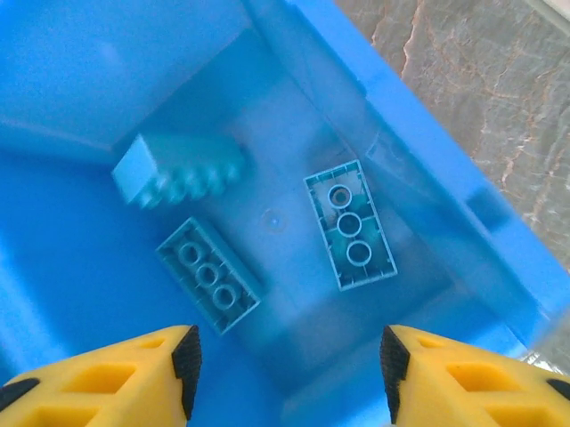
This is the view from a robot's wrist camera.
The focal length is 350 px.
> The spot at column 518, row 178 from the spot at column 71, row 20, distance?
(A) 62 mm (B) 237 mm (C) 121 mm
B
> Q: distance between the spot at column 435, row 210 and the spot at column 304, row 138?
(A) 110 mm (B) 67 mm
A
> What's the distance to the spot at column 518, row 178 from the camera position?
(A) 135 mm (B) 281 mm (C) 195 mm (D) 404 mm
C
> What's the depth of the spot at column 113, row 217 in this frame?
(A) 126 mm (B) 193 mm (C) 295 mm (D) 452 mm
B
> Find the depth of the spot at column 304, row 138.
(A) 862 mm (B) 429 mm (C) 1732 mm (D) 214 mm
D
